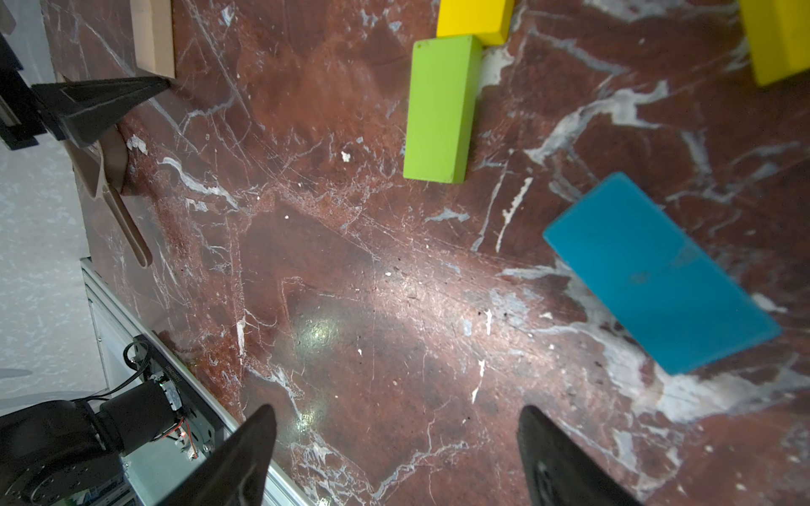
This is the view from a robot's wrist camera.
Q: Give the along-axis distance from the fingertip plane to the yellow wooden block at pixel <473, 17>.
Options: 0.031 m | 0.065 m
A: 0.065 m
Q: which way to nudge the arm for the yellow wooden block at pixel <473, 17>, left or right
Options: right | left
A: right
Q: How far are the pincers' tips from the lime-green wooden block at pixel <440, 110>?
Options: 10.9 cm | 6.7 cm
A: 10.9 cm
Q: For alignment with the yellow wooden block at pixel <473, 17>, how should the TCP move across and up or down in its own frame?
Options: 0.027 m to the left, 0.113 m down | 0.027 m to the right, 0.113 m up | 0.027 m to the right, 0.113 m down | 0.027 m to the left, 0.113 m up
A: 0.027 m to the right, 0.113 m up
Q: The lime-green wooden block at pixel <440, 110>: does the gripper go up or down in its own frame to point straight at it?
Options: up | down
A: up
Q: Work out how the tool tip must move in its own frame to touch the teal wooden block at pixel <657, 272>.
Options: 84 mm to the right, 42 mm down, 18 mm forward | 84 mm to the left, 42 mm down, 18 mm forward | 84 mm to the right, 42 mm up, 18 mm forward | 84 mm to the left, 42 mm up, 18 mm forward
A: 84 mm to the right, 42 mm up, 18 mm forward
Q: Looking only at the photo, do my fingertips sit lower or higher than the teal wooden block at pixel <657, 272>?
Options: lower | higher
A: lower
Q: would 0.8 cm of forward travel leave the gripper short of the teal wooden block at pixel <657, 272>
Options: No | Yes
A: Yes
